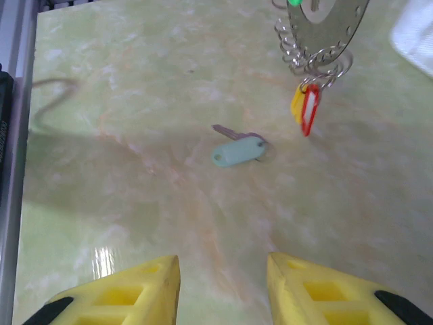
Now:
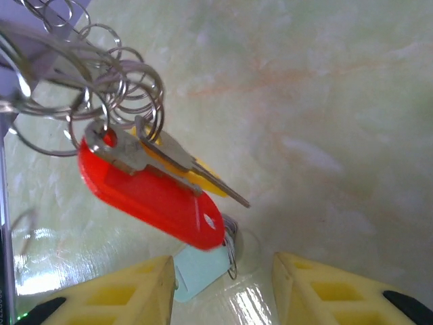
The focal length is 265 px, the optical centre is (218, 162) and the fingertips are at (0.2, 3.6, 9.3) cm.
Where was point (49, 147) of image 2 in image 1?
[109, 47]
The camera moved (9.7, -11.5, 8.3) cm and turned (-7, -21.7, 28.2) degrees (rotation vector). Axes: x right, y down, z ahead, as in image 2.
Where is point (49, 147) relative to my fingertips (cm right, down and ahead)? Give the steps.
In image 1: (109, 47)
Lens distortion: small
With the camera's turn undone = (109, 47) rotated by (7, 21.7, -28.2) degrees = (164, 62)
Parallax in x = 164 - 49 = 115 px
Pixels from centre = 164 - 218 = -54 px
Depth = (focal length * move right - pixels from centre * move ahead) / parallax = (265 * 9.7 - (-54) * 8.3) / 115 = (2570.5 - (-448.2)) / 115 = 3018.7 / 115 = 26.2 cm
Right of the camera ~ -17.0 cm
Down from the camera ~ -1.6 cm
From the fingertips = (right, down, depth) - fingertips = (-17.0, -1.6, 26.2) - (0.2, 3.6, 9.3) = (-17.2, -5.2, 16.9) cm
Between the fingers? no
